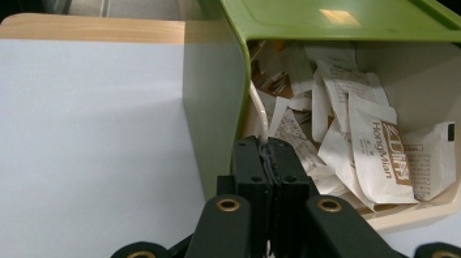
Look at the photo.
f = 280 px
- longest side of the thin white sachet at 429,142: 0.039 meters
